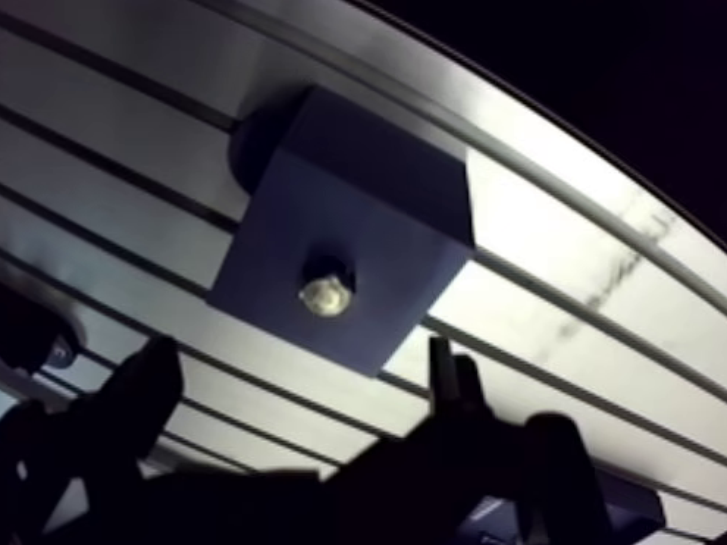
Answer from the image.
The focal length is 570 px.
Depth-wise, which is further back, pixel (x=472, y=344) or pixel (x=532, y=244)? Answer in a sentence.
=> The more distant is pixel (x=472, y=344).
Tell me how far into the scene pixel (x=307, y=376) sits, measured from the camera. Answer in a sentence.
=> I'd estimate 333 millimetres.
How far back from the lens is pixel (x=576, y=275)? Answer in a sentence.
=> It's 269 millimetres away.
